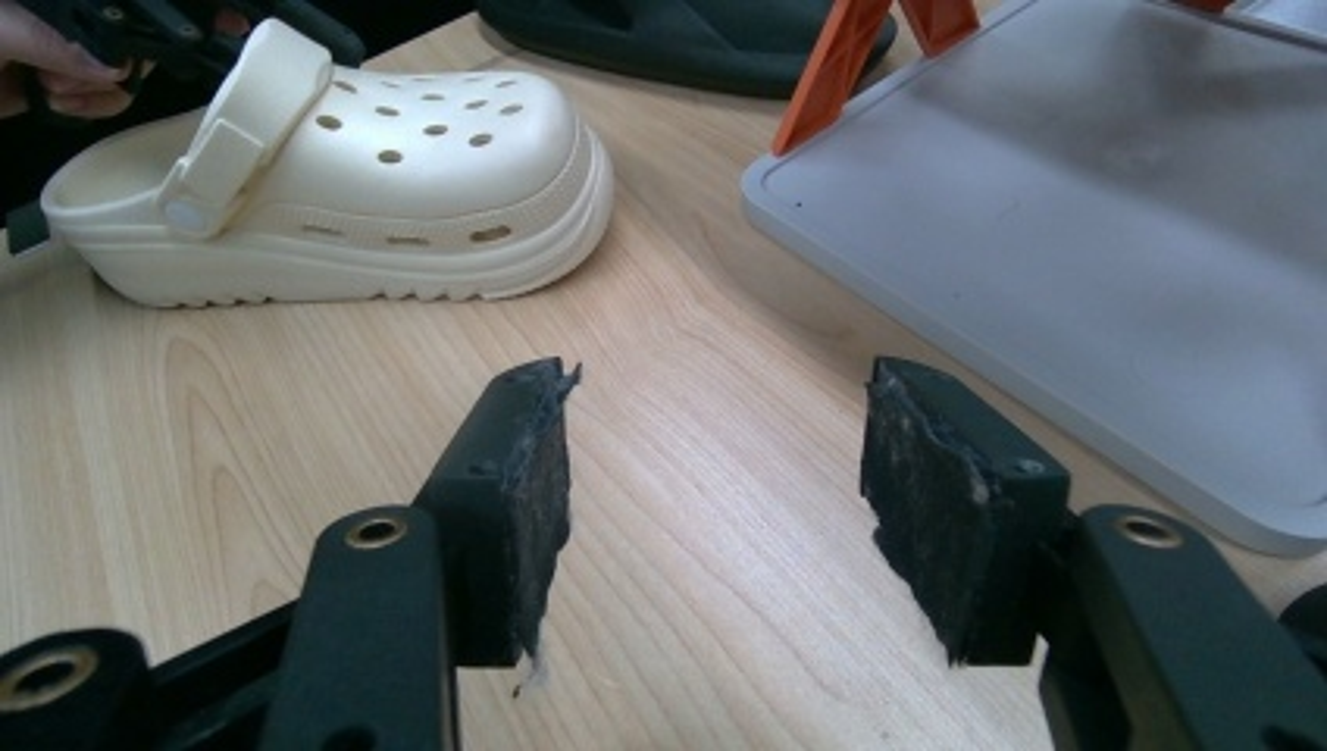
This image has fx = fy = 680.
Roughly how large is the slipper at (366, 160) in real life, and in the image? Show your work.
Actual size ≈ 23.9 cm
Opposite edges: (66, 168), (604, 155)
Apparent size = √((604 - 66)² + (168 - 155)²) = 538 px
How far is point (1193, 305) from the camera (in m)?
0.24
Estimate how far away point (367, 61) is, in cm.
45.0
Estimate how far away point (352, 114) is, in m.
0.27
